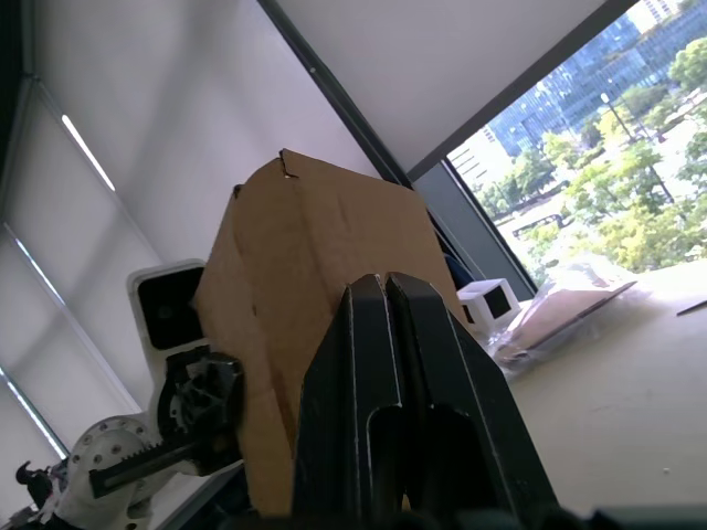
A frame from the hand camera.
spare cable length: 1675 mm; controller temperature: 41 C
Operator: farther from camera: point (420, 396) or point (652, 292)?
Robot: point (652, 292)
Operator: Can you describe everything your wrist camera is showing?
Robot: Your black gripper jaws point up in front of a brown cardboard object, with a white and black robot arm to the left. Pale window blinds fill much of the background, and an uncovered window on the right shows trees and glass buildings. Below that window, a white surface holds a clear plastic bag and a small white object with a dark face.
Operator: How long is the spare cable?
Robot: 1675 mm
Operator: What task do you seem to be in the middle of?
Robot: You seem to be handling or approaching a brown cardboard object, though the exact task isn't clear.
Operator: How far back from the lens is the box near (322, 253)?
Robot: approximately 4.0 inches
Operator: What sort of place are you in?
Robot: You are indoors, next to large windows with pale blinds that look out on trees and buildings.
